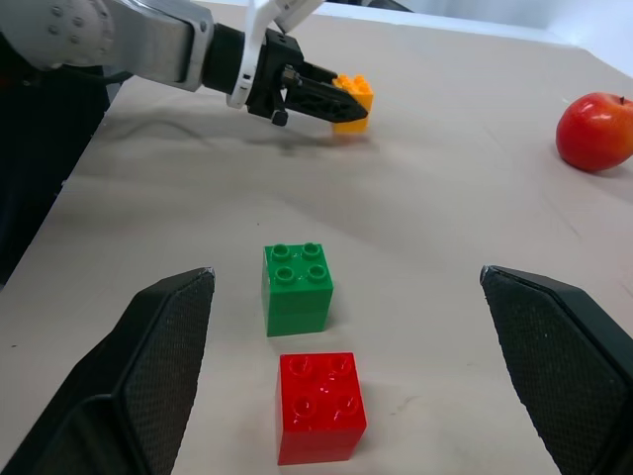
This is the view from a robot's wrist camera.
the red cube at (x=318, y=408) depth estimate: 6 inches
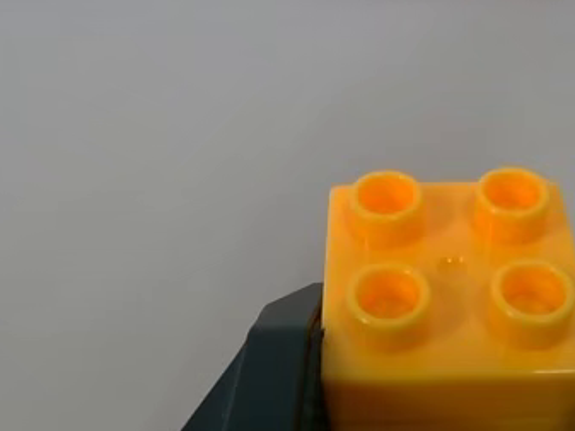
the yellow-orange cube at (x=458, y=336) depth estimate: 3 inches
